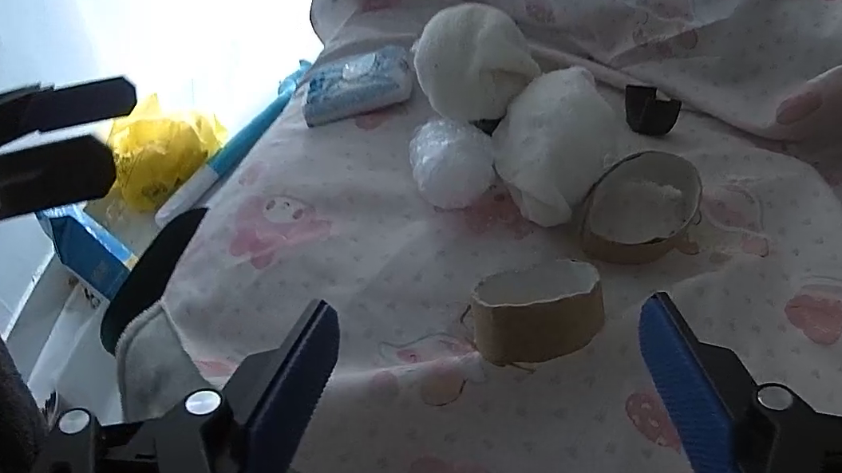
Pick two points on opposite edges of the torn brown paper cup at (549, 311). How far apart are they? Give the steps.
Physical size ≈ 4.2 cm
Edges: (474, 325), (603, 301)
Size in pixels = sqrt((603 - 474)^2 + (325 - 301)^2) = 131 px
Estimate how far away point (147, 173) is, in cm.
92.1
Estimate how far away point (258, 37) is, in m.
1.682
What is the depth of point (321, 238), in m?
0.228
